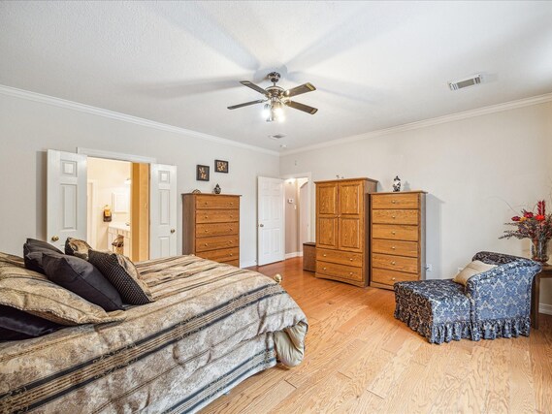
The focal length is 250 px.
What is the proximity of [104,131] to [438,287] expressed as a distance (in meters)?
4.77

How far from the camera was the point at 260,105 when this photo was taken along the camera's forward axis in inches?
136

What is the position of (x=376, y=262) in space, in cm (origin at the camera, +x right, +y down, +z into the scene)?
(165, 90, 413)

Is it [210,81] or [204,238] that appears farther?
[204,238]

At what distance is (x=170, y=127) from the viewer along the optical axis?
14.3ft

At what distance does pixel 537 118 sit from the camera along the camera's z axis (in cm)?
318

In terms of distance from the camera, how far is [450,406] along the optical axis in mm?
1670

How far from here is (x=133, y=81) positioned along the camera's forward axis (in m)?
2.82

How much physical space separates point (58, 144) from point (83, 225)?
3.57 feet

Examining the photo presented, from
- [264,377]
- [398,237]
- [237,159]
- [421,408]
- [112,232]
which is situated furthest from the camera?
[112,232]

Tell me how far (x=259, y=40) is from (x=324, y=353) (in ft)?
9.06

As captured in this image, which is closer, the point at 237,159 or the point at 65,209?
the point at 65,209

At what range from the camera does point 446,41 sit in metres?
2.08

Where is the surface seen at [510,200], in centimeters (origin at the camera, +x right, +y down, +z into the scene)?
(314, -9, 336)

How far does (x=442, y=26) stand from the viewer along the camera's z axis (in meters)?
1.91

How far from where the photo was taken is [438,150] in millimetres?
3951

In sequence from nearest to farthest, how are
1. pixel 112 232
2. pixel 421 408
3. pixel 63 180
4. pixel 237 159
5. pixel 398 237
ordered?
pixel 421 408 < pixel 63 180 < pixel 398 237 < pixel 237 159 < pixel 112 232

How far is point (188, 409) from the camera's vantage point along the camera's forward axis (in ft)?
5.01

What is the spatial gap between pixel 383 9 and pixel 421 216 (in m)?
2.92

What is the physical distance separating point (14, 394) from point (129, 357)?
15.6 inches

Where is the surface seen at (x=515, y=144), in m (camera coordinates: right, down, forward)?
(3.18, -0.82, 3.33)

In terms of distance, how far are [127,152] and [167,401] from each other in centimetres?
356
